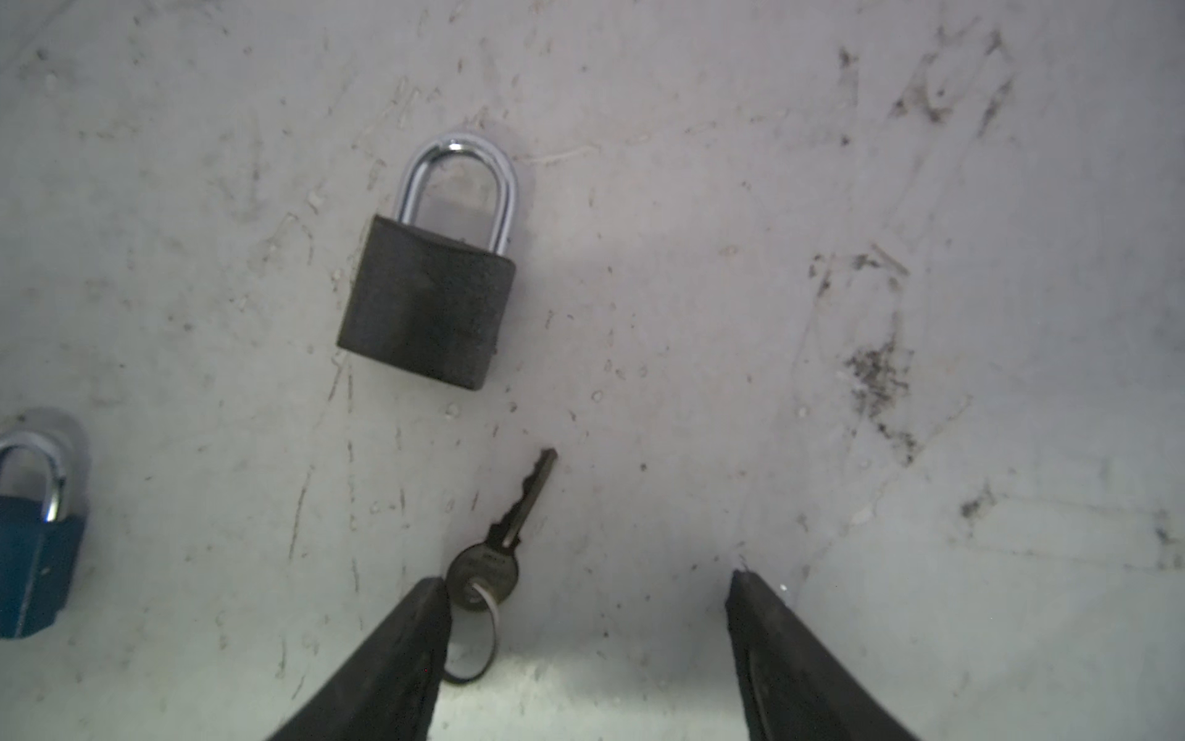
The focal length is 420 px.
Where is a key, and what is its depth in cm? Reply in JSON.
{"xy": [487, 564], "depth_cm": 9.9}
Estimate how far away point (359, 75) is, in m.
0.100
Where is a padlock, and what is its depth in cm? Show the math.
Position in the image: (429, 294)
Edge pixels: (408, 371), (476, 135)
Apparent size = √((476 − 408)² + (371 − 135)²) = 246 px
Actual size ≈ 5.4 cm
Depth = focal length × actual size / apparent size = 420 × 5.4 / 246 = 9.2 cm
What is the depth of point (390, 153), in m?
0.100
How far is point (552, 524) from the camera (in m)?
0.099
